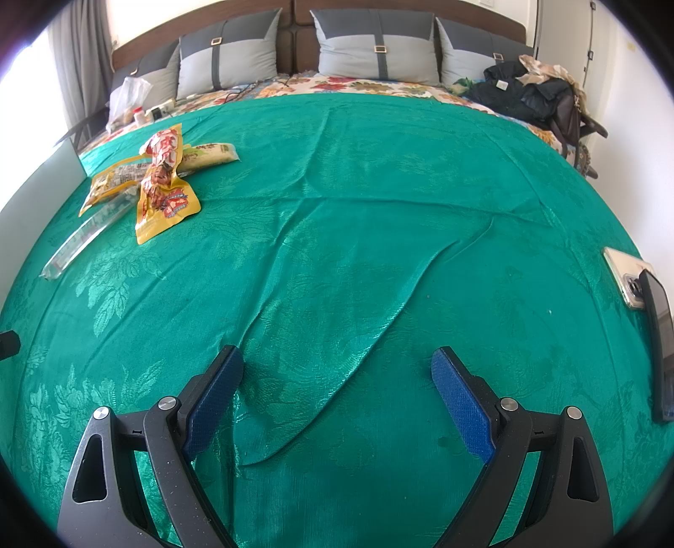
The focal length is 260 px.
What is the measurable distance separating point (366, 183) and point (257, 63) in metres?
1.176

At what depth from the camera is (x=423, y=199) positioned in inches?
7.35

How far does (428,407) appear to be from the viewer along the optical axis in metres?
0.099

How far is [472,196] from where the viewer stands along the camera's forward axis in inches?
7.53

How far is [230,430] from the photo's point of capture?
0.310 ft

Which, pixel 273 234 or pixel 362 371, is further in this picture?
pixel 273 234

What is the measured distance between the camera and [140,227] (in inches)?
6.88

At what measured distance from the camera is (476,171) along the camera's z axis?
21.9 cm

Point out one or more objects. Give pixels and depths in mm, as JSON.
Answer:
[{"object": "pale green pack", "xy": [209, 154], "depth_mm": 226}]

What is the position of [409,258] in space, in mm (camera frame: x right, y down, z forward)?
(47, -12, 150)

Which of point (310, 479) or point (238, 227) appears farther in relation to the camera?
point (238, 227)

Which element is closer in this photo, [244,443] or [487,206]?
[244,443]

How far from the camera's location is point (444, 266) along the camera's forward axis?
5.75 inches

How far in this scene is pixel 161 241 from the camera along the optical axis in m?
0.170

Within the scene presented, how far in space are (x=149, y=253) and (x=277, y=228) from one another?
4.13 inches

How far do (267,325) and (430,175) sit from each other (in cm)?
18.9

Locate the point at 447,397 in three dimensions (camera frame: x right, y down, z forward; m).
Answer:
(0.047, 0.047, 0.089)

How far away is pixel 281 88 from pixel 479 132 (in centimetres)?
78.7
